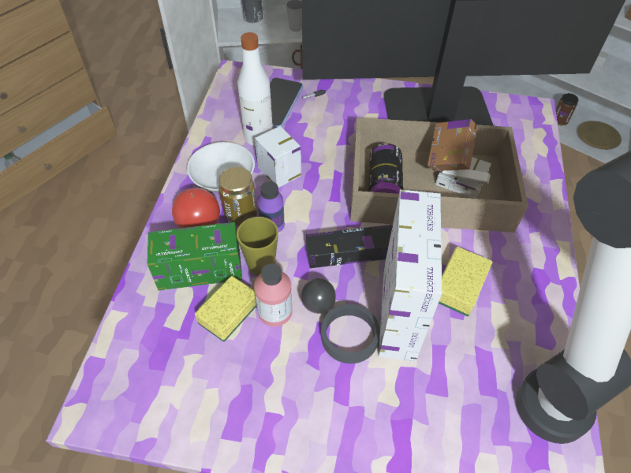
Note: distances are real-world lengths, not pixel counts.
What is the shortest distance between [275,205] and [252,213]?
0.224 ft

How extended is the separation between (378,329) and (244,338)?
210 millimetres

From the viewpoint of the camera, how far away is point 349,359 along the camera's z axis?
823 millimetres

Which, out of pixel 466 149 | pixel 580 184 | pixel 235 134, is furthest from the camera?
pixel 235 134

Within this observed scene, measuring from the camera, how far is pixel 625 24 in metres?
2.035

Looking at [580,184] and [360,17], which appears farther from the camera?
[360,17]

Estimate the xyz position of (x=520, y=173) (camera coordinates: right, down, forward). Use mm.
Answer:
(367, -113, 977)

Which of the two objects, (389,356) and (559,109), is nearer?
(389,356)

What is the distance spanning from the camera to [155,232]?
2.892 ft

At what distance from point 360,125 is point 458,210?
253mm

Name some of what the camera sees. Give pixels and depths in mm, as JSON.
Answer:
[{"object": "jar", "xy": [386, 169], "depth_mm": 992}, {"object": "monitor", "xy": [450, 46], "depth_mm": 1012}, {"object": "ball", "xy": [318, 296], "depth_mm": 845}, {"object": "bowl", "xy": [217, 162], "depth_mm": 1081}]

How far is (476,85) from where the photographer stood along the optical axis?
2.736 meters

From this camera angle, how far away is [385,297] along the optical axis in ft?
2.748

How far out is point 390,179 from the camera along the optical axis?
3.208 feet

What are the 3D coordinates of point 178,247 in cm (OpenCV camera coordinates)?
(-21.7, 1.7, 86.4)

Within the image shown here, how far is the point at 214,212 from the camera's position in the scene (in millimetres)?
942

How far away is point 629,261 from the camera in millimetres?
535

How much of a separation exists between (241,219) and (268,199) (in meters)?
0.081
